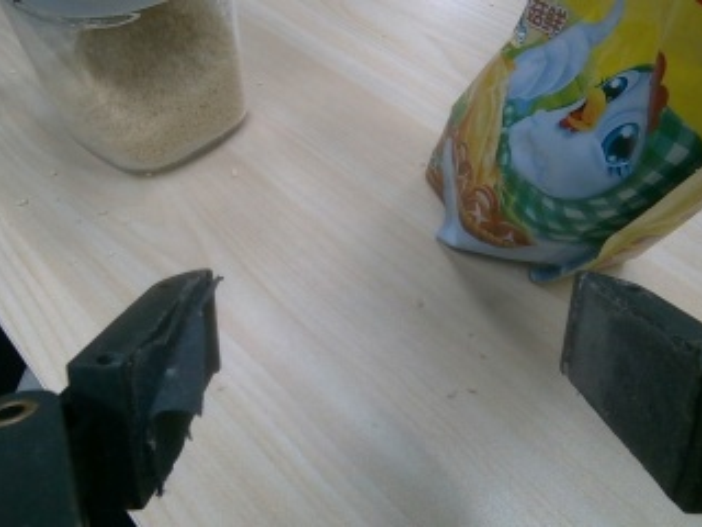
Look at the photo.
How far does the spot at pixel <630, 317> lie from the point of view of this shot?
Roughly 8 cm
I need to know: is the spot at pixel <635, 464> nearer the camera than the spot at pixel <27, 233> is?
Yes
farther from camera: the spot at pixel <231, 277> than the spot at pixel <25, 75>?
No
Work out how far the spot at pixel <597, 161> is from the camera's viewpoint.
Roughly 12 cm
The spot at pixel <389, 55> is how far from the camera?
Roughly 27 cm
